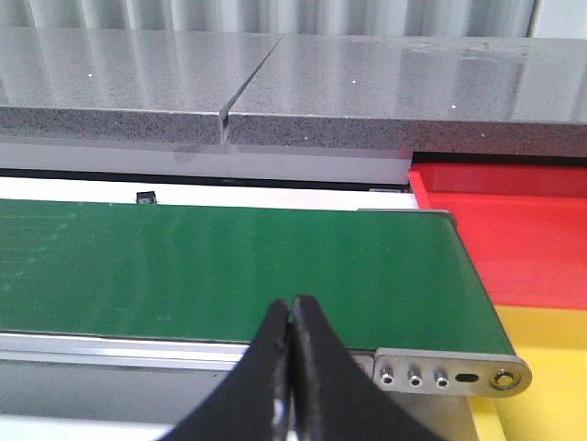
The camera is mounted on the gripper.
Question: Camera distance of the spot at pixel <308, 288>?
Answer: About 0.285 m.

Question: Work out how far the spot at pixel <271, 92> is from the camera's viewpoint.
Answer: About 0.594 m.

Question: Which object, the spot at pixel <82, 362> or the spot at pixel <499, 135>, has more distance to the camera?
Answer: The spot at pixel <499, 135>.

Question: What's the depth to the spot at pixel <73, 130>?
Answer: About 0.532 m.

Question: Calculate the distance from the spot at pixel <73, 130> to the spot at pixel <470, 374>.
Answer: About 0.489 m.

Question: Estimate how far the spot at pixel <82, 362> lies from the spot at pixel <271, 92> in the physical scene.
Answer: About 0.424 m.

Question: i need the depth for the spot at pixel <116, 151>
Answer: About 0.554 m.

